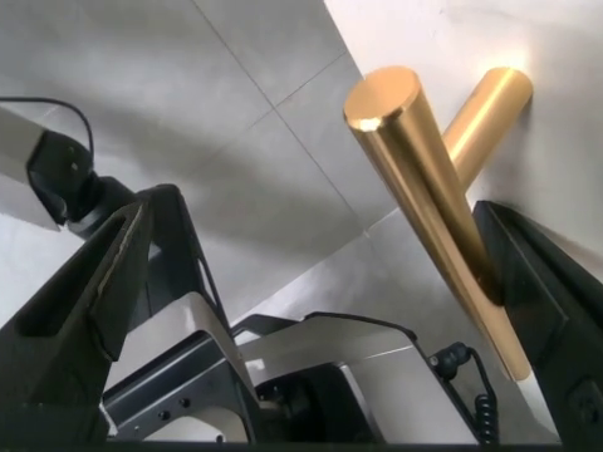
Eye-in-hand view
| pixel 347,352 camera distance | 53.6 centimeters |
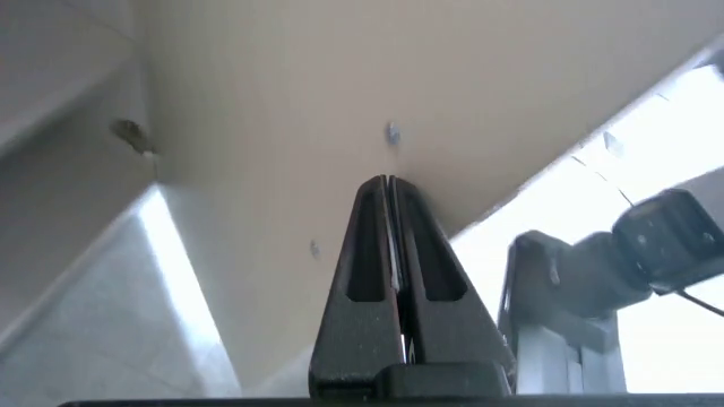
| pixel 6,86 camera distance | 33.4 centimeters |
